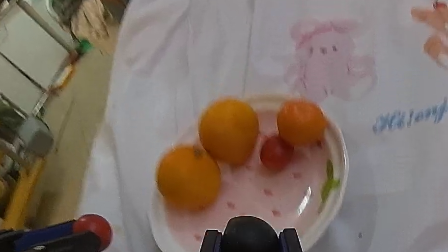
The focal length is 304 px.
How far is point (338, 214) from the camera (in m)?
0.242
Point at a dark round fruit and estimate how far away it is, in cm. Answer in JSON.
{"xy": [251, 244], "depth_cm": 11.3}
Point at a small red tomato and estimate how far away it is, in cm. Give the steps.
Pixel: (276, 152)
Opposite edges: (262, 144), (288, 164)
Apparent span = √((288 − 262)² + (164 − 144)²) = 33 px
True span ≈ 3.1 cm
Distance from the camera = focal length × true span / apparent span = 304 × 3.1 / 33 = 28.6 cm
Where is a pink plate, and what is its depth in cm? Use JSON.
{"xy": [332, 150], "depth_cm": 25.9}
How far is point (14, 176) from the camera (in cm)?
164.6
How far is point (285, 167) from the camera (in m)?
0.291
